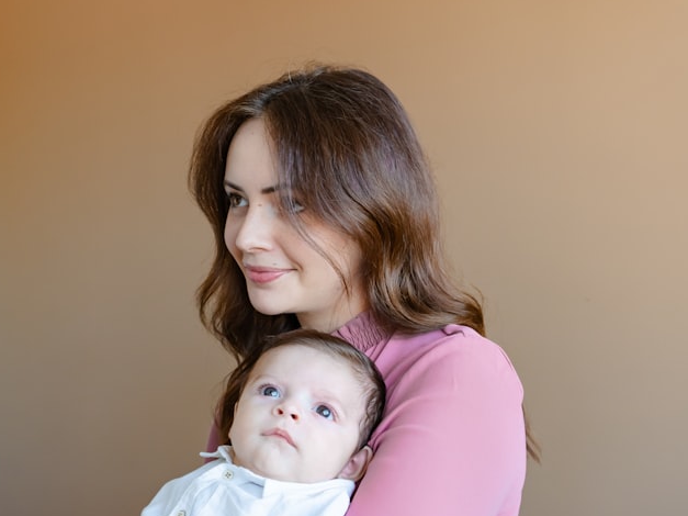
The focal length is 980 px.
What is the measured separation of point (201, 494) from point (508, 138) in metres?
1.22

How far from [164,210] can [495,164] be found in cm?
106

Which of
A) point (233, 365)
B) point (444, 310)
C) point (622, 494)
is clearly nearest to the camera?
point (444, 310)

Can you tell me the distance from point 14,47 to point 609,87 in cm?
203

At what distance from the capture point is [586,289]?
2.01 meters

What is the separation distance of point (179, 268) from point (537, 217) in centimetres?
109

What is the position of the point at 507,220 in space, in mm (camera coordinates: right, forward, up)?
(347, 2107, 81)

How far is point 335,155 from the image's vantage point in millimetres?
1269

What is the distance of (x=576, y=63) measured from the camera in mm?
2023

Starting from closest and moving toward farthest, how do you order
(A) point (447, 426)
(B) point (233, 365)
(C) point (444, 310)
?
(A) point (447, 426), (C) point (444, 310), (B) point (233, 365)

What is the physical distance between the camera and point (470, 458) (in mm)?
1094

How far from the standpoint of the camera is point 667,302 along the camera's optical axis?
1.93m

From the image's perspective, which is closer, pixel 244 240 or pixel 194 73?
pixel 244 240

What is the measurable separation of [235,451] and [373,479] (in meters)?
0.21

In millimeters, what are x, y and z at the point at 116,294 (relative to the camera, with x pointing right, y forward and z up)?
(-671, 2885, -109)

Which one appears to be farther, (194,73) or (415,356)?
(194,73)

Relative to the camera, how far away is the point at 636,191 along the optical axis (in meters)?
1.96

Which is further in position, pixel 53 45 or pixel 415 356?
pixel 53 45

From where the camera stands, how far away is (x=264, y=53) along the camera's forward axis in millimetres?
2542

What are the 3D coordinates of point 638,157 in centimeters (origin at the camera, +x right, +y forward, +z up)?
(58, 196, 20)

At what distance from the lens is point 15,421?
319 centimetres

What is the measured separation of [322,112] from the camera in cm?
130

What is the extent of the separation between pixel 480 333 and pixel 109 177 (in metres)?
1.80
